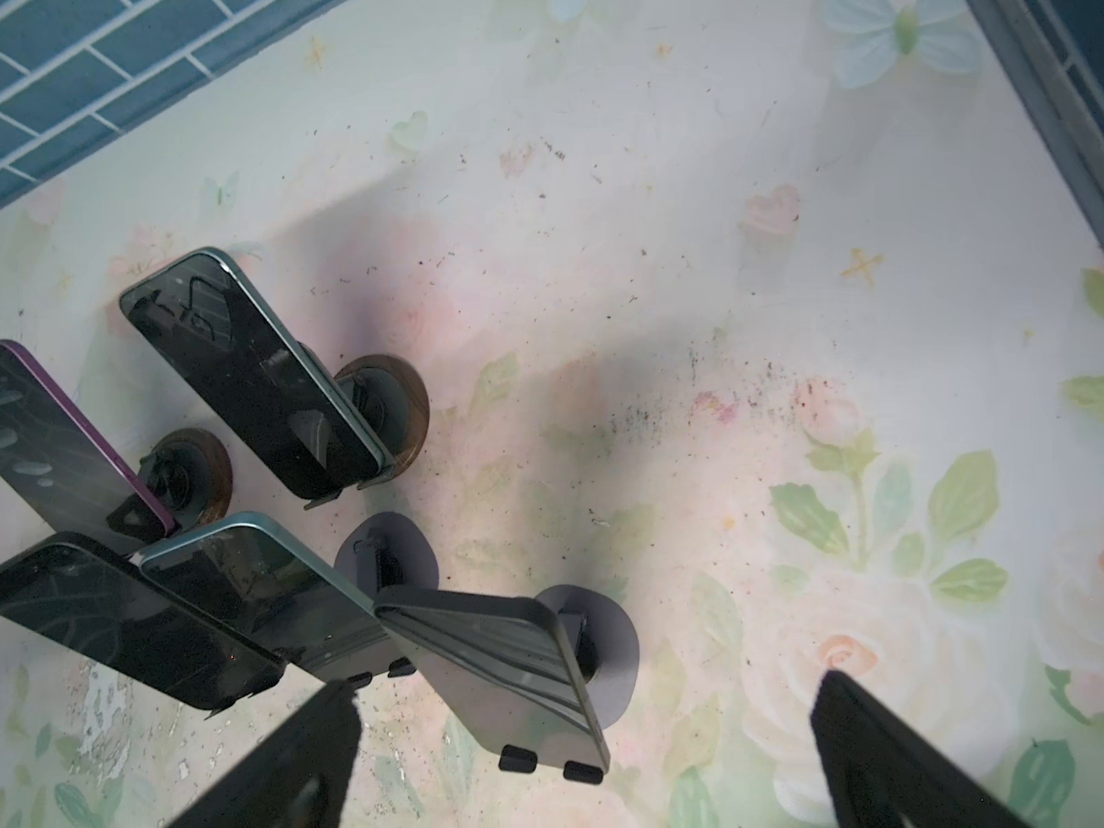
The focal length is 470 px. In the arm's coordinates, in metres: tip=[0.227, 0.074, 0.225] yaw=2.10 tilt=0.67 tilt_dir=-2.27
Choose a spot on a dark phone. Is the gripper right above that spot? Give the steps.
Dark phone: pixel (197, 308)
Spot straight below the gripper: (662, 570)
Offset right in the image ≈ -0.229 m
Offset up in the image ≈ 0.137 m
Image right, in the arm's axes = (cos(yaw), sin(yaw)) = (cos(2.10), sin(2.10)) = (-0.505, 0.863)
Image up, in the arm's axes = (-sin(yaw), cos(yaw)) = (-0.863, -0.505)
Move = offset right × image right + offset up × image up = -0.229 × (-0.505, 0.863) + 0.137 × (-0.863, -0.505) = (-0.003, -0.267) m
Goal = tip + move = (0.227, 0.074) + (-0.003, -0.267) = (0.224, -0.193) m
Distance to move = √((-0.003)² + (-0.267)²) = 0.267 m
Lined up (within 0.02 m)? 0.267 ≥ 0.02, so no
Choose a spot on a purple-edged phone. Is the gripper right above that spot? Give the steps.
Purple-edged phone: pixel (50, 481)
Spot straight below the gripper: (662, 570)
Offset right in the image ≈ -0.401 m
Offset up in the image ≈ 0.057 m
Image right, in the arm's axes = (cos(yaw), sin(yaw)) = (cos(2.10), sin(2.10)) = (-0.505, 0.863)
Image up, in the arm's axes = (-sin(yaw), cos(yaw)) = (-0.863, -0.505)
Move = offset right × image right + offset up × image up = -0.401 × (-0.505, 0.863) + 0.057 × (-0.863, -0.505) = (0.153, -0.375) m
Goal = tip + move = (0.227, 0.074) + (0.153, -0.375) = (0.380, -0.301) m
Distance to move = √(0.153² + (-0.375)²) = 0.405 m
Lined up (within 0.02 m)? 0.405 ≥ 0.02, so no
